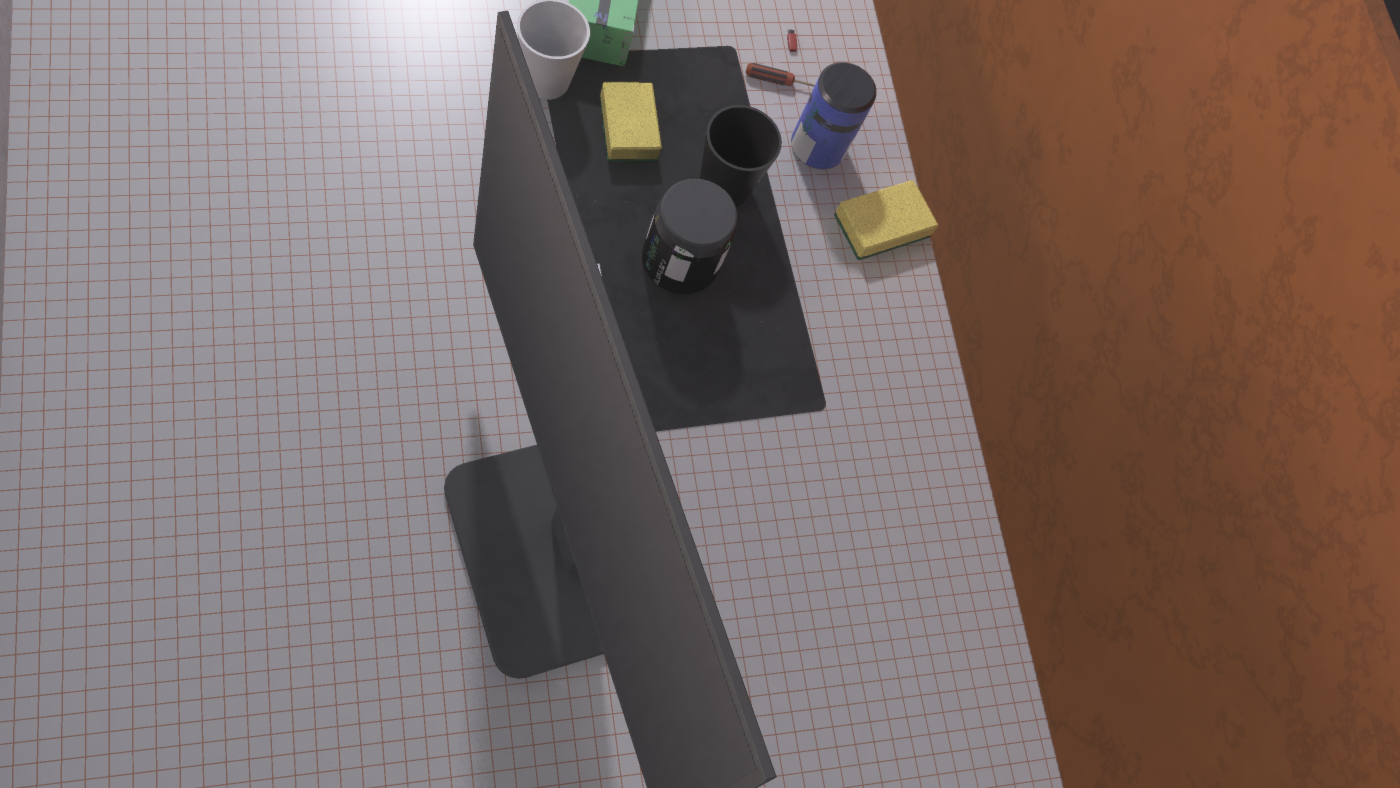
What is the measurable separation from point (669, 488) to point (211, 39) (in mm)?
904

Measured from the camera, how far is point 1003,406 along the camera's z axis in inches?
74.13

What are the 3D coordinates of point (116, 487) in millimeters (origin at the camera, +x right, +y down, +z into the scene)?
(-547, 88, 1298)

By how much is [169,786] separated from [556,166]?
2.164 feet

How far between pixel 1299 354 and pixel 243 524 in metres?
1.002

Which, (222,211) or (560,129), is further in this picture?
(560,129)

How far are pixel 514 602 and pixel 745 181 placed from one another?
507mm

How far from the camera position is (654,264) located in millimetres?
1463

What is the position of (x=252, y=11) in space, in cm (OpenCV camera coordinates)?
(-49.4, -42.2, 152.7)

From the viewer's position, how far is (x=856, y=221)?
1545 millimetres

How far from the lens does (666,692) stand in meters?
1.030

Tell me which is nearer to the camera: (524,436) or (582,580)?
(582,580)

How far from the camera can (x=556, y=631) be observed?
51.91 inches

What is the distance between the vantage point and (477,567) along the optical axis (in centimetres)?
132.7

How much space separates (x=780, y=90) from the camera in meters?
1.629

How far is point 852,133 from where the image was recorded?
1535 millimetres

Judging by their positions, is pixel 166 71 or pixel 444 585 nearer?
pixel 444 585
